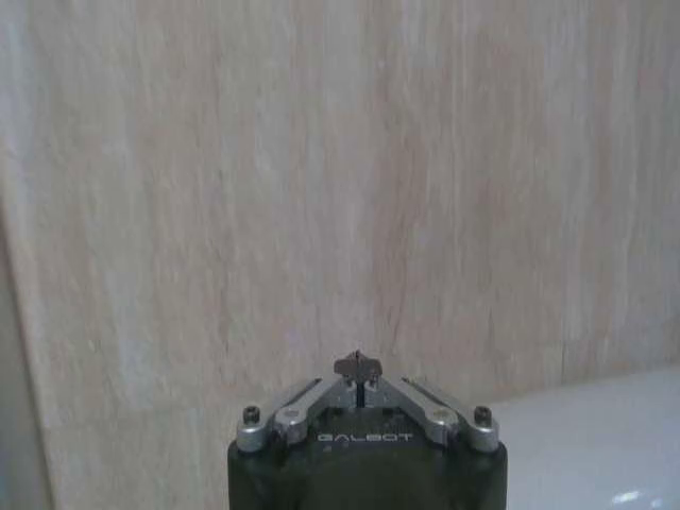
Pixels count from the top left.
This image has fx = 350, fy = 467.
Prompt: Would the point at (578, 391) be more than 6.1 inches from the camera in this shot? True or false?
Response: True.

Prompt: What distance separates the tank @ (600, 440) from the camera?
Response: 10.9 inches.

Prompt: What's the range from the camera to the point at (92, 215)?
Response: 12.5 inches.

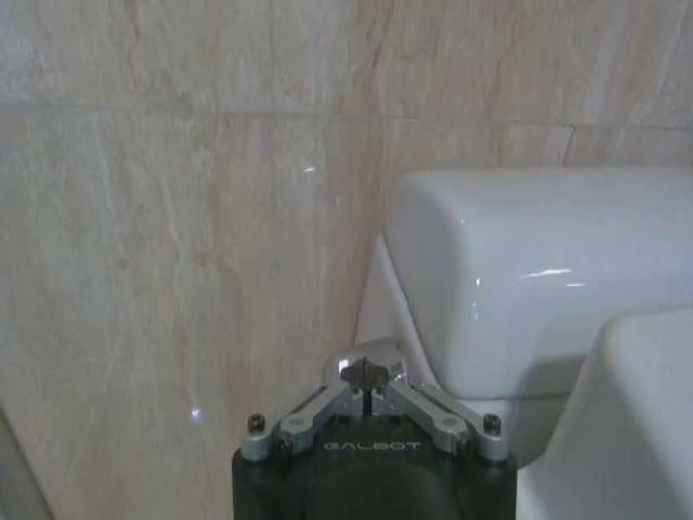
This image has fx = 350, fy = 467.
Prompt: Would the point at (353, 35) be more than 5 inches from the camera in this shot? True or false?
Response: True.

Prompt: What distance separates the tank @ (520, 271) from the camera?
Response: 7.5 inches.

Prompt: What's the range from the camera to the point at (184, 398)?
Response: 15.8 inches.

